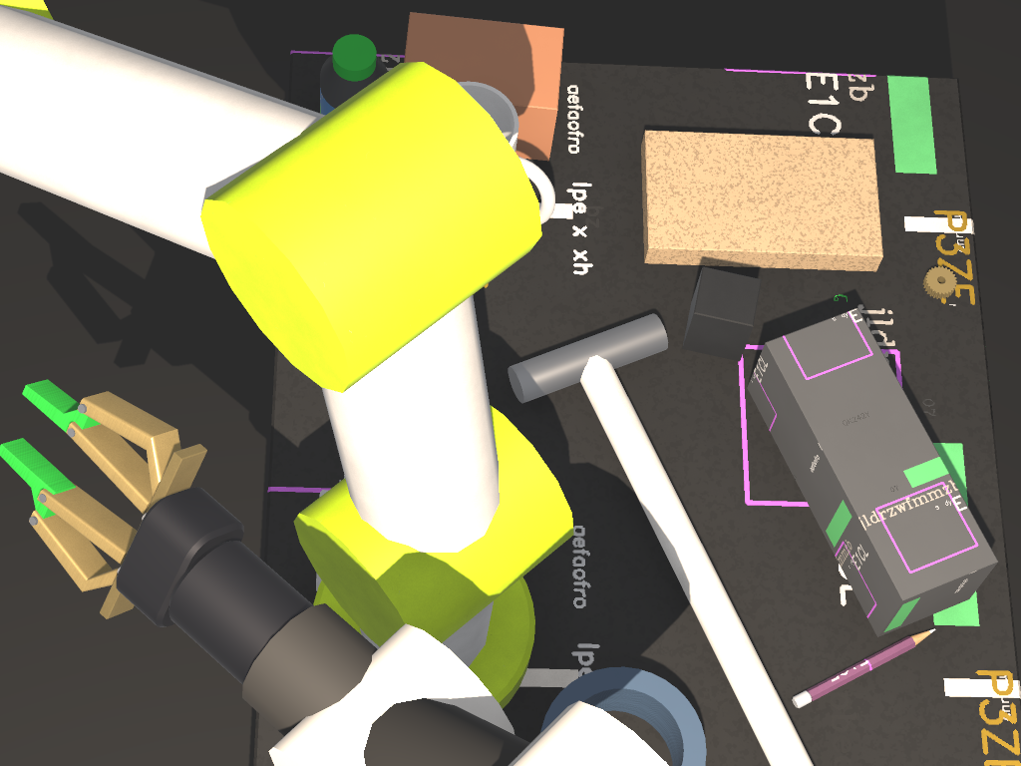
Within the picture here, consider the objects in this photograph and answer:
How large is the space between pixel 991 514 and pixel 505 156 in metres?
0.631

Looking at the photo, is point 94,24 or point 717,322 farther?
point 94,24

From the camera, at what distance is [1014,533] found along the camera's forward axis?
2.317 m

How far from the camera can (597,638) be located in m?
1.453

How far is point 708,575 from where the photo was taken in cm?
145.0

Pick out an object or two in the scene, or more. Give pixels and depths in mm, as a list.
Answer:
- block [722, 313]: 1499 mm
- hammer [665, 513]: 1468 mm

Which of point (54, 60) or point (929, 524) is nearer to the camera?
point (54, 60)

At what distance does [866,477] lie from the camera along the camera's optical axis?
1436 mm

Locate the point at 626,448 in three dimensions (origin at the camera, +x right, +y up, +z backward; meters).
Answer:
(0.078, -0.044, -1.488)

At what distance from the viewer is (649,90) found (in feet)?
5.378

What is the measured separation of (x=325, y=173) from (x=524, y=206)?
0.096m

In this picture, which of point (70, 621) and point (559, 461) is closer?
point (559, 461)

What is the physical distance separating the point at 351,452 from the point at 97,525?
5.48 inches

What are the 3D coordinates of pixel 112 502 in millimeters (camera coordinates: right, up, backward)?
(-408, -122, -2259)

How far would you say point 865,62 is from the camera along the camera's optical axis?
2559 mm

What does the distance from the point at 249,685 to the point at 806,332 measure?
58.0cm

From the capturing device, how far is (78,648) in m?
2.191

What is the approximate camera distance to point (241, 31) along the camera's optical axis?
2.515 meters
